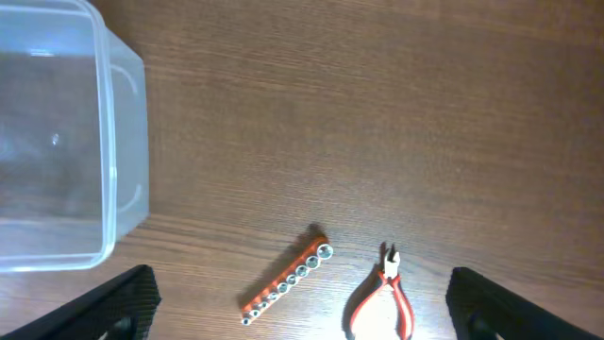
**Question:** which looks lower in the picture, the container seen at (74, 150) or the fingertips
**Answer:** The fingertips

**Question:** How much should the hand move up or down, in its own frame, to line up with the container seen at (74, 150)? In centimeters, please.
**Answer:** 3.7 cm down

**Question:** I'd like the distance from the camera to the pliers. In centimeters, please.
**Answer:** 33.6 cm

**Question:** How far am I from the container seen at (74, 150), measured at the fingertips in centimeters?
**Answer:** 30.7 cm

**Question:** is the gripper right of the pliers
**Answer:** Nope

